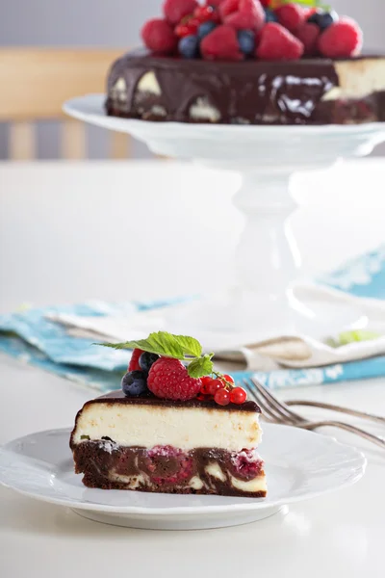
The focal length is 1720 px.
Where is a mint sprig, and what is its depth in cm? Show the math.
Pixel: (172, 351)
Edge pixels: (95, 344), (212, 361)
Size in pixels = sqrt((212 - 95)^2 + (361 - 344)^2) = 118 px
True size: about 5.6 cm
Depth = focal length * true size / size in pixels = 1720 * 5.6 / 118 = 81.6 cm
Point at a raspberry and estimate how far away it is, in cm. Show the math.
Pixel: (172, 380)
Edge pixels: (150, 370), (197, 393)
Size in pixels = sqrt((197 - 150)^2 + (393 - 370)^2) = 52 px
True size: about 2.5 cm
Depth = focal length * true size / size in pixels = 1720 * 2.5 / 52 = 82.7 cm
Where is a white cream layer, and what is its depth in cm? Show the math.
Pixel: (169, 426)
Edge pixels: (77, 422), (260, 432)
Size in pixels = sqrt((260 - 77)^2 + (432 - 422)^2) = 183 px
True size: about 8.8 cm
Depth = focal length * true size / size in pixels = 1720 * 8.8 / 183 = 82.7 cm
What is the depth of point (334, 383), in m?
1.03
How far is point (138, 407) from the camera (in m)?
0.82
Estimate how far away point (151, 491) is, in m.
0.82
